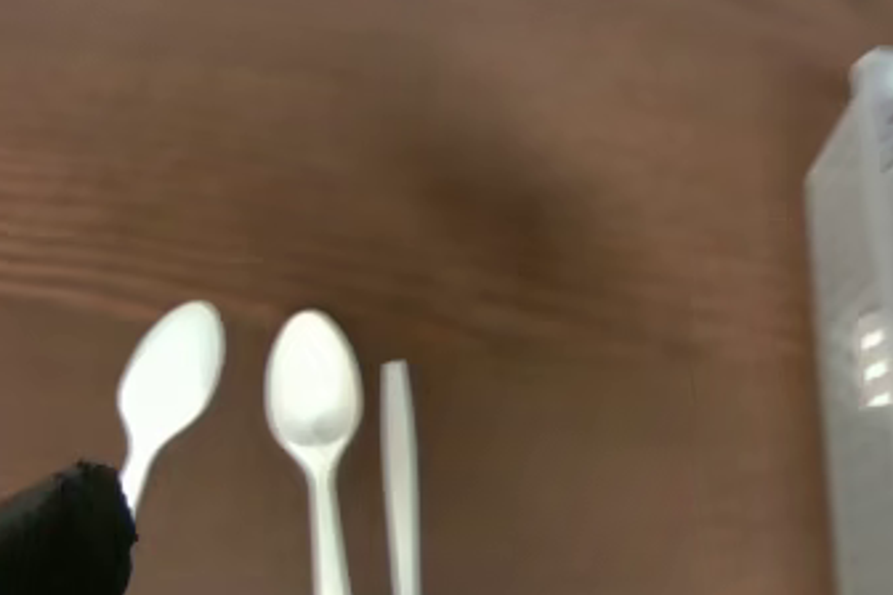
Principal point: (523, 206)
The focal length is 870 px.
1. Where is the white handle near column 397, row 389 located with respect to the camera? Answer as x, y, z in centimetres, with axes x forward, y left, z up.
(37.8, 5.6, -8.0)
